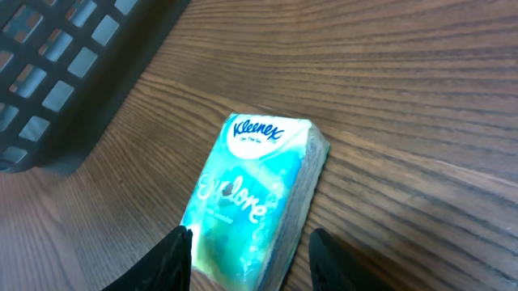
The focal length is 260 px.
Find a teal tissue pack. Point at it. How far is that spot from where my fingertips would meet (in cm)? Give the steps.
Where the fingertips would meet: at (256, 240), depth ≈ 9.5 cm
Teal tissue pack: at (247, 209), depth ≈ 10.4 cm
Forward = object depth - fingertip depth = 10.4 - 9.5 = 0.9 cm
Right of the fingertips ≈ -0.4 cm
Down from the fingertips ≈ -0.9 cm
Total distance = sqrt(forward^2 + right^2 + down^2) = sqrt(0.9^2 + (-0.4)^2 + (-0.9)^2) = 1.3 cm
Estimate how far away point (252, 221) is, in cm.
10.1
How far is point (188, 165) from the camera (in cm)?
17.9
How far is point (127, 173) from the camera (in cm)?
21.5
